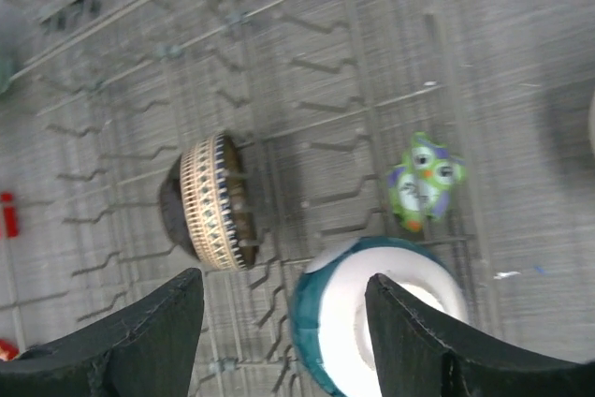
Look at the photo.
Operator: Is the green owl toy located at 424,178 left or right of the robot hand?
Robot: Right.
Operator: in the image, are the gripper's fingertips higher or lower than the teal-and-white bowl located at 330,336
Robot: Higher.
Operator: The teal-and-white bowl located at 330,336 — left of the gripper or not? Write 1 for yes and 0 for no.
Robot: 0
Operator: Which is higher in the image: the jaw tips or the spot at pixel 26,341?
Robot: The jaw tips.
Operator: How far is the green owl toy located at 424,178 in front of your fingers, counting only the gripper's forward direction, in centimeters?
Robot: 15 cm.
